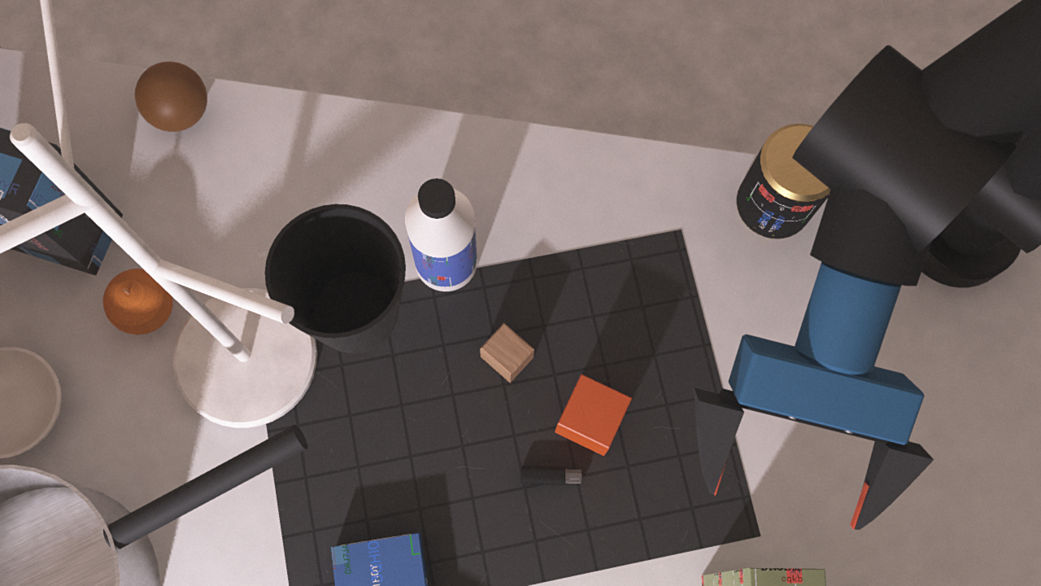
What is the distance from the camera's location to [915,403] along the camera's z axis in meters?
0.63

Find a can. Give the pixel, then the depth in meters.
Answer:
[780, 187], 0.955 meters

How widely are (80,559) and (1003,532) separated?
82.2 centimetres

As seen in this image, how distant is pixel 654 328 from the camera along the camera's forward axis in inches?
40.52

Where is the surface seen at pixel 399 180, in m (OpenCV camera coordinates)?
(-0.118, -0.110, 1.067)

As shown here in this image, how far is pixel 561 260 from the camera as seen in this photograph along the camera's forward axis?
1.05 metres

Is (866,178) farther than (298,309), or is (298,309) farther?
(298,309)

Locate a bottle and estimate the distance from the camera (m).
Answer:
(442,235), 0.905 m

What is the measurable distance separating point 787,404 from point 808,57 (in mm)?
1390

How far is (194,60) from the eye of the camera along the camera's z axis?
1865 millimetres

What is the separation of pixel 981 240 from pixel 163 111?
0.76m

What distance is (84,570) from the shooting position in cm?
95.5

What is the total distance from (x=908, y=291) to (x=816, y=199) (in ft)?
0.54

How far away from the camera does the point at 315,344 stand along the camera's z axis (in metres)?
1.01

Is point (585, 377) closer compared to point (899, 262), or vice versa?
point (899, 262)

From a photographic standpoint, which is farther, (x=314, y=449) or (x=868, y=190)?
(x=314, y=449)

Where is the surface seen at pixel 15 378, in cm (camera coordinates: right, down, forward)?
(-46.3, 7.8, 100.1)

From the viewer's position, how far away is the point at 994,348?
3.383ft

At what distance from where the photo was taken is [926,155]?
0.57 meters
